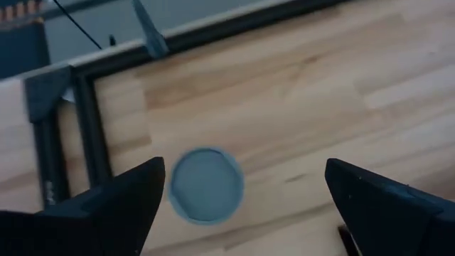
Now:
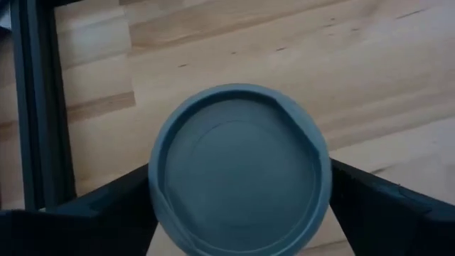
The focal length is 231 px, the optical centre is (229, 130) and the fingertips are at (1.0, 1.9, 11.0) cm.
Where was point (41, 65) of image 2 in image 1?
[93, 123]
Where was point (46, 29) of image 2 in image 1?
[92, 98]
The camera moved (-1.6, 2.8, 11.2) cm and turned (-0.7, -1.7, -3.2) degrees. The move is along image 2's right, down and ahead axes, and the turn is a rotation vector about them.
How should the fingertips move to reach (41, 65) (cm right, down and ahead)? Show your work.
Match in image 1: (93, 123)
Lens distortion: small
With the camera's turn undone = (93, 123) rotated by (0.7, 1.7, 3.2) degrees = (103, 113)
Parallax in x = 103 - 41 = 62 px
Pixels from centre = 103 - 229 = -126 px
Depth = (focal length * move right - pixels from centre * move ahead) / parallax = (231 * (-1.6) - (-126) * 11.2) / 62 = (-369.6 - (-1411.2)) / 62 = 1041.6 / 62 = 16.8 cm
Right of the camera = (x - centre x) * depth / focal length = (41 - 229) * 16.8 / 231 = -13.7 cm
Down from the camera = (y - centre y) * depth / focal length = (65 - 130) * 16.8 / 231 = -4.7 cm
Offset = (right, down, depth) - fingertips = (-13.7, -4.7, 16.8) - (1.0, 1.9, 11.0) = (-14.7, -6.6, 5.8) cm
If I closed now, would that point be between the fingertips? no
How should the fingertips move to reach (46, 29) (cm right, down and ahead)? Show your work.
Match in image 1: (92, 98)
Lens distortion: small
With the camera's turn undone = (92, 98) rotated by (0.7, 1.7, 3.2) degrees = (103, 88)
Parallax in y = 88 - 29 = 59 px
Pixels from centre = 88 - 130 = -42 px
Depth = (focal length * move down - pixels from centre * move ahead) / parallax = (231 * 2.8 - (-42) * 11.2) / 59 = (646.8 - (-470.4)) / 59 = 1117.2 / 59 = 18.9 cm
Right of the camera ≈ -15.1 cm
Down from the camera ≈ -8.4 cm
Offset = (right, down, depth) - fingertips = (-15.1, -8.4, 18.9) - (1.0, 1.9, 11.0) = (-16.1, -10.3, 7.9) cm
If I closed now, would that point be between the fingertips? no
